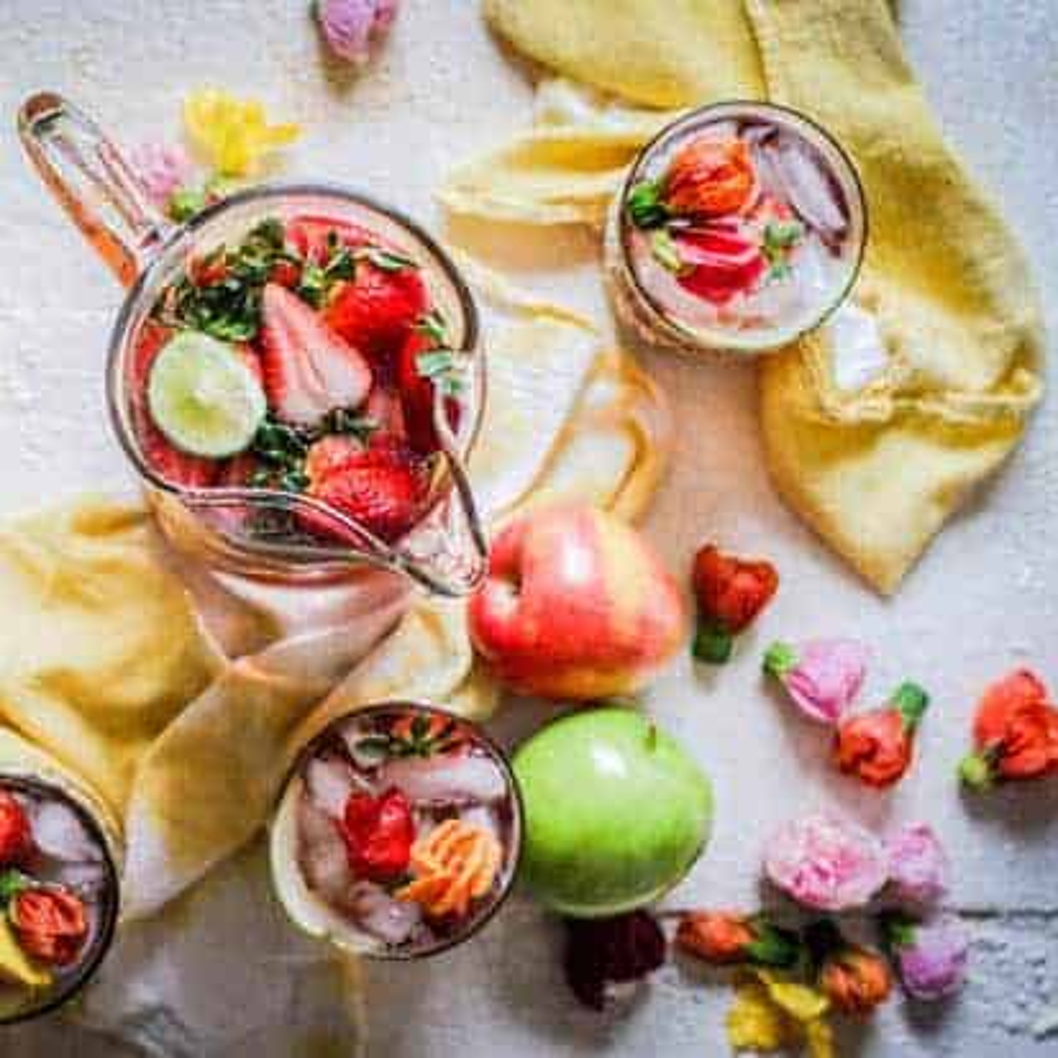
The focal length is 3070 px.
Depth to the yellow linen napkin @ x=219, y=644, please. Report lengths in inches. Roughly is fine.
~43 in
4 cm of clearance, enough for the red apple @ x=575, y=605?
nope
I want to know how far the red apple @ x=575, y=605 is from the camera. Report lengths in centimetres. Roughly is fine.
~107 cm
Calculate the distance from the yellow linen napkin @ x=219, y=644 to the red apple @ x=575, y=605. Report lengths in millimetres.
~129 mm
